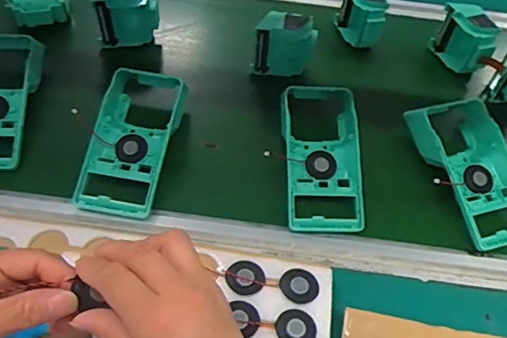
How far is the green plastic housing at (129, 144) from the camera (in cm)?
54.8
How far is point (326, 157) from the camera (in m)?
0.532
